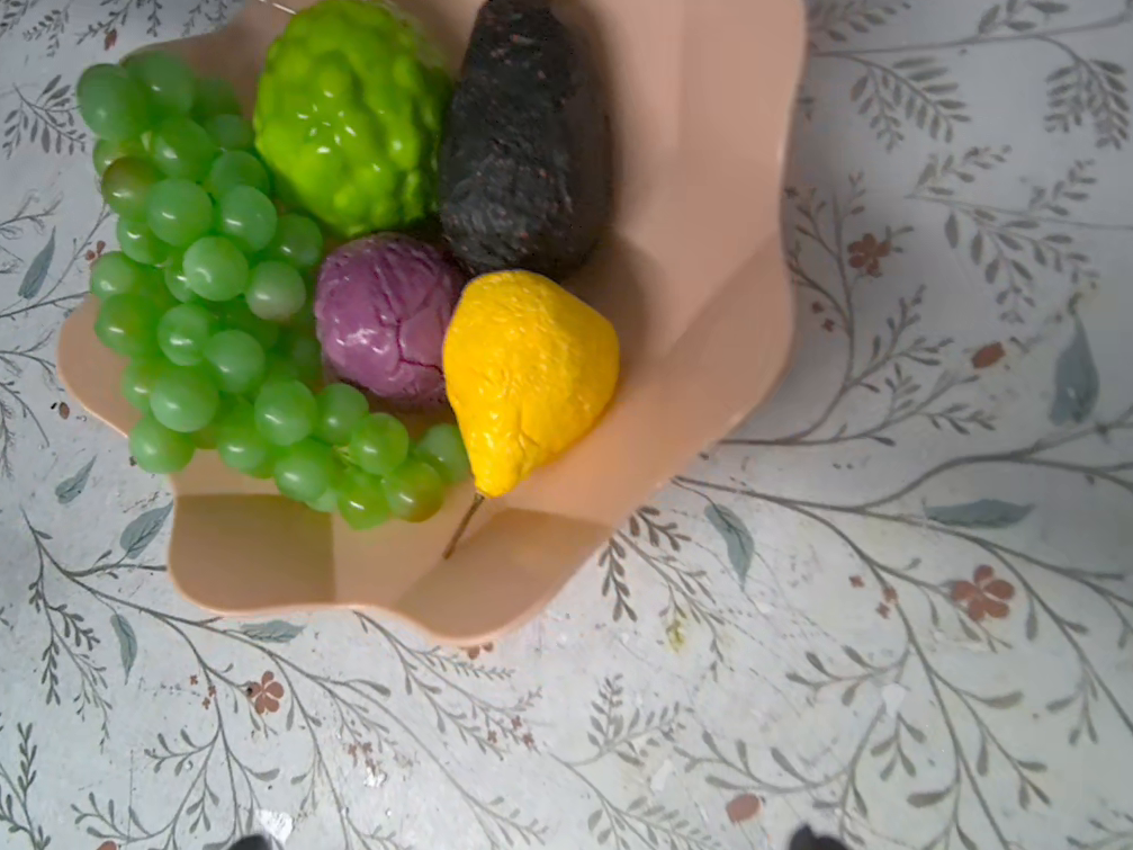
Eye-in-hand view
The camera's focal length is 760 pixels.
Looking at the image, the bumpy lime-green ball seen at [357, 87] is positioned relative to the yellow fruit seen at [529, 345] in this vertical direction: up.
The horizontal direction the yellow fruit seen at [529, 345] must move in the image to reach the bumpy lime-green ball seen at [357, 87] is left.
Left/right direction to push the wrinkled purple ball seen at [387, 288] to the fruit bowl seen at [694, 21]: right.
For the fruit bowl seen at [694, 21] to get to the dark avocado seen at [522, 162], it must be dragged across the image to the left.
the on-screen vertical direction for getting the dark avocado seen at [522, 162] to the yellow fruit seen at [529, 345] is down
